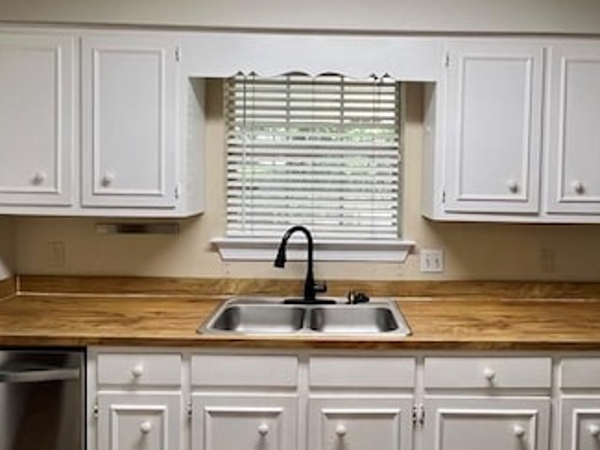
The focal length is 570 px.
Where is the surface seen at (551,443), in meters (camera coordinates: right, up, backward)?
(0.95, -0.83, -2.15)

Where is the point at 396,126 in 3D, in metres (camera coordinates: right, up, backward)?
(0.47, 0.48, -2.74)

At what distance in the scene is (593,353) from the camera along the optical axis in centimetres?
211

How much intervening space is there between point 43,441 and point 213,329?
0.72 meters

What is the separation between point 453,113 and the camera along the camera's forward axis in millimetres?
2416

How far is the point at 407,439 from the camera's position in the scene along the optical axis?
2180 millimetres

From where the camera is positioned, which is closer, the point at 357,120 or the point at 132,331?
the point at 132,331

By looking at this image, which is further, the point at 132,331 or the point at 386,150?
the point at 386,150

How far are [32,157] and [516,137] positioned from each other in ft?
6.82

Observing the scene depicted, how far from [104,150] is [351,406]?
4.84 ft

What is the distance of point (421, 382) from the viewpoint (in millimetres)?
2161

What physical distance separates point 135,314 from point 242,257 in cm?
55

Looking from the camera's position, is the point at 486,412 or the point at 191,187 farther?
the point at 191,187

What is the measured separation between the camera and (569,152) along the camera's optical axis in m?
2.39

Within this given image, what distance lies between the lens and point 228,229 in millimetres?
2833

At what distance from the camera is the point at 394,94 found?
107 inches

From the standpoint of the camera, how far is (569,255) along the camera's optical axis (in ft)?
8.95

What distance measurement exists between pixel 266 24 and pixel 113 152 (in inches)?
33.5

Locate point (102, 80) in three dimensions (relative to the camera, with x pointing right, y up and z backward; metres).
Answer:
(-0.83, 0.62, -2.49)

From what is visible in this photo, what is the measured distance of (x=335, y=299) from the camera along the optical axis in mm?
2724

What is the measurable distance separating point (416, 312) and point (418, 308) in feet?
0.23
